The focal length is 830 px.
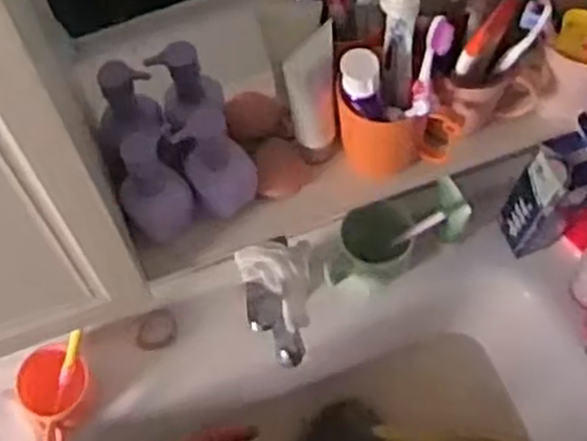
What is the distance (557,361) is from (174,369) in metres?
0.460

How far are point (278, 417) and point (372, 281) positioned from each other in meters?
0.228

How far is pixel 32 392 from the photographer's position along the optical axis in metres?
0.937

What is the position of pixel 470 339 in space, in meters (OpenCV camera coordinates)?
(0.219, 0.146, 1.061)

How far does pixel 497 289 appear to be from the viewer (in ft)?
3.411

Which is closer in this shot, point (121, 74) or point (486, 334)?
point (121, 74)

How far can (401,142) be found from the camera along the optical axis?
775 mm

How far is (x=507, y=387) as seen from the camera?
104.7 cm

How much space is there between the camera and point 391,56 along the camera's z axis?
27.92 inches

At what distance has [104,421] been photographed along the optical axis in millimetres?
1003

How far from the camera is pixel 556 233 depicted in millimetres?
1004

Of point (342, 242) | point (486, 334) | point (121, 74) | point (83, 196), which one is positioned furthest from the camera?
point (486, 334)

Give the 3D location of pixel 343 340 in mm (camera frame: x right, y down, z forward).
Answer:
(63, 151, 1085)

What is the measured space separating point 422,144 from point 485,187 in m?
0.269

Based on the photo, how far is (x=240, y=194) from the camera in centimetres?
78.1

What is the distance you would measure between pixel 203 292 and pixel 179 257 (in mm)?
276

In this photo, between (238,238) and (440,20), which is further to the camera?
(238,238)

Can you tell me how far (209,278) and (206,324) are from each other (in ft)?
0.187

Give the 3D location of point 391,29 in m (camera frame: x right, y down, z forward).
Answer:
(0.080, -0.157, 0.675)

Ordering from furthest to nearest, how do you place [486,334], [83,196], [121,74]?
[486,334]
[121,74]
[83,196]

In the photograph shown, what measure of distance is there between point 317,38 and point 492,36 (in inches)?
6.45

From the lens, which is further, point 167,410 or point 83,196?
point 167,410

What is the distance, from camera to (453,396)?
1.070 metres
